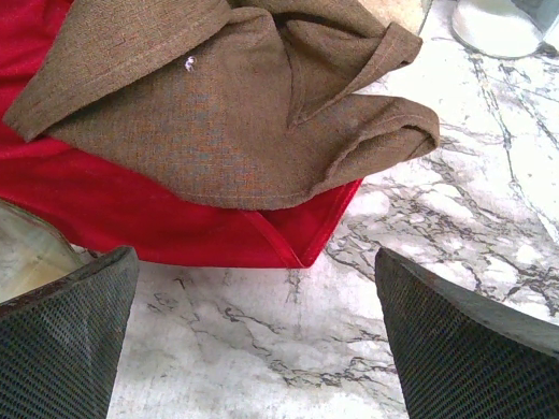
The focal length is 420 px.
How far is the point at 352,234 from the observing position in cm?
25.9

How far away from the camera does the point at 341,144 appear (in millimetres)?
265

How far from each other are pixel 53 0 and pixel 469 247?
1.161 feet

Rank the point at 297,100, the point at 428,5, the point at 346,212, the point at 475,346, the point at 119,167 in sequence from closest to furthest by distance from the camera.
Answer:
1. the point at 475,346
2. the point at 119,167
3. the point at 346,212
4. the point at 297,100
5. the point at 428,5

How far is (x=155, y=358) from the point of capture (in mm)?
206

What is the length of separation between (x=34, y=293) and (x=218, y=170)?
14.3cm

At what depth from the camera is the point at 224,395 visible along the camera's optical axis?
0.200m

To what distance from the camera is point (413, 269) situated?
120 millimetres

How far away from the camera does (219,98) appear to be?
0.764ft

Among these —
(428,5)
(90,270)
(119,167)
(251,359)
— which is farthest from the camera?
(428,5)

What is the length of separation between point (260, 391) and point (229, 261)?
0.218 ft

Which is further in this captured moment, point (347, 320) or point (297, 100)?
point (297, 100)

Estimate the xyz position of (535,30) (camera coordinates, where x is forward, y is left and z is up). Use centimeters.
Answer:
(35.9, -21.5, 15.0)

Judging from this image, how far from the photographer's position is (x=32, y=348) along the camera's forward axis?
0.267ft

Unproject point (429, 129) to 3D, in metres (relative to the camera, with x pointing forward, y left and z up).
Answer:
(0.255, -0.089, 0.048)

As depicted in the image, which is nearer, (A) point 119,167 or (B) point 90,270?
(B) point 90,270

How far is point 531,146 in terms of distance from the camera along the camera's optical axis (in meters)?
0.320

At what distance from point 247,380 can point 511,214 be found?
20.0cm

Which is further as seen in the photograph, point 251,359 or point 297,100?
point 297,100

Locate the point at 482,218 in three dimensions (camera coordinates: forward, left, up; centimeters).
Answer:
(27.6, -13.0, -0.6)

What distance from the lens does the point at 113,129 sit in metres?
0.231

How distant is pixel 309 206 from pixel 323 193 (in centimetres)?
1.4

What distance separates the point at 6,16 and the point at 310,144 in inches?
9.29
